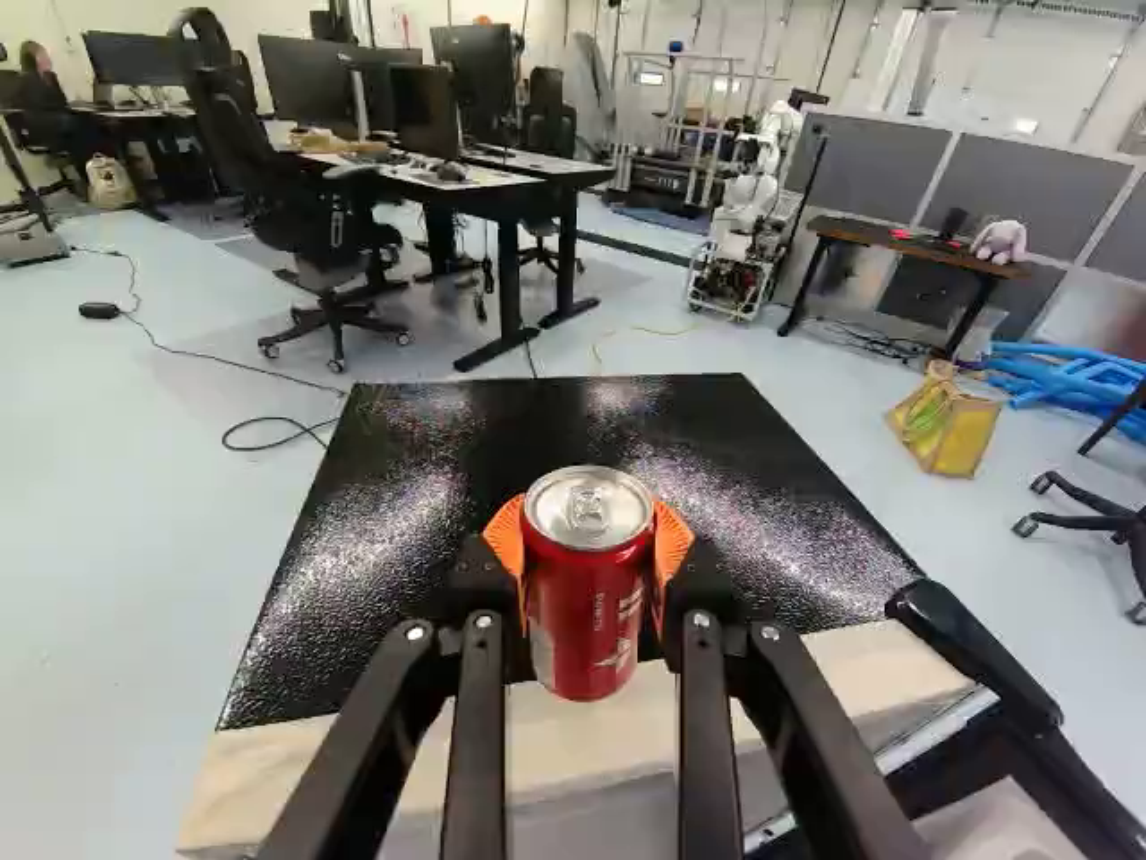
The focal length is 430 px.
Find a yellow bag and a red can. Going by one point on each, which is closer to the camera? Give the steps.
Yellow bag: pixel (944, 425), depth ≈ 171.7 cm
Red can: pixel (586, 515), depth ≈ 17.3 cm
Depths: 17.3 < 171.7
Closer: red can
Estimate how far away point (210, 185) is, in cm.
410.1
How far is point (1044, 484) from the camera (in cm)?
170.7
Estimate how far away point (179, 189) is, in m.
3.966
